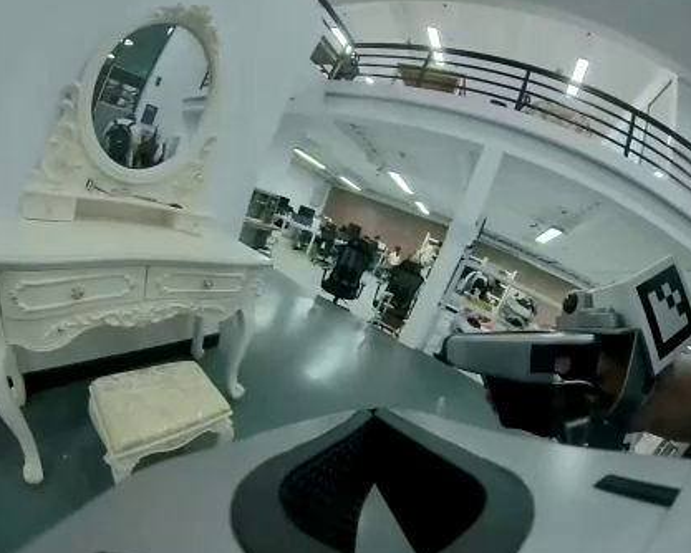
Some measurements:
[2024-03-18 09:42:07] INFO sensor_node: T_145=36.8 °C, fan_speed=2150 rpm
How far does the camera sit from point (x=555, y=136)? Use a full sentence. -> The range from the camera to point (x=555, y=136) is 70.0 inches.
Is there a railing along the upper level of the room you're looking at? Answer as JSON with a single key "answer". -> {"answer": "yes"}
Say whether point (x=343, y=366) is located less than 100 inches from the camera that shot this. (yes/no) -> yes
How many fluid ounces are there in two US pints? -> There are 32 US fluid ounces in two US pints.
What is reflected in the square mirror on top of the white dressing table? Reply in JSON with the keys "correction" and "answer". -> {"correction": "The mirror is oval, not square.", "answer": "Part of the room, with some dark shapes that are hard to make out"}
Say whether the stool @ (x=158, y=404) is located less than 50 inches from the camera that shot this. (yes/no) -> yes
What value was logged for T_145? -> The logged value for T_145 was 36.8 °C.
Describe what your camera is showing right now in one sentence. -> A wide-angle view shows an ornate white vanity and a padded seat on the left, a workspace with desks and black office chairs in the background, a railed upper level above, and gripper hardware in the foreground.
